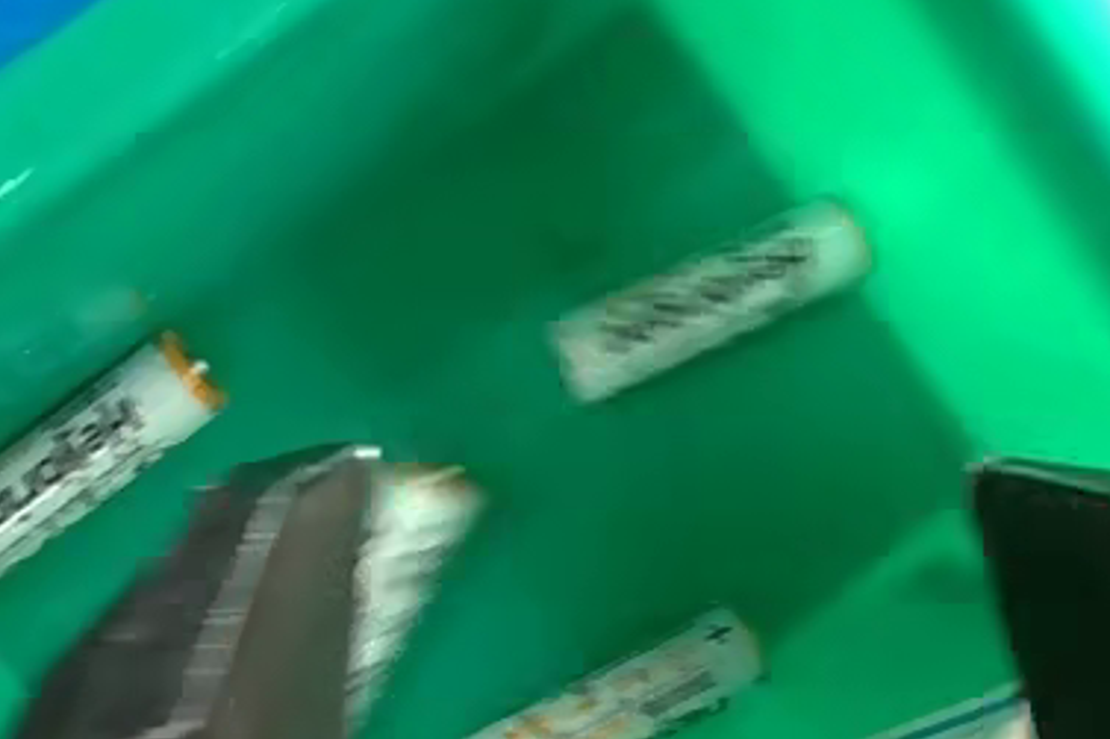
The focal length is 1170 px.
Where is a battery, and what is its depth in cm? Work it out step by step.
Location: (151, 401)
Edges: (26, 436), (85, 513)
Size in the image = √((85 - 26)² + (513 - 436)²) = 97 px
Real size ≈ 1.4 cm
Depth = focal length × real size / size in the image = 1170 × 1.4 / 97 = 16.9 cm
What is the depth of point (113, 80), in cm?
10.3
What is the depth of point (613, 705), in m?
0.19
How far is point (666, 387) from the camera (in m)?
0.19
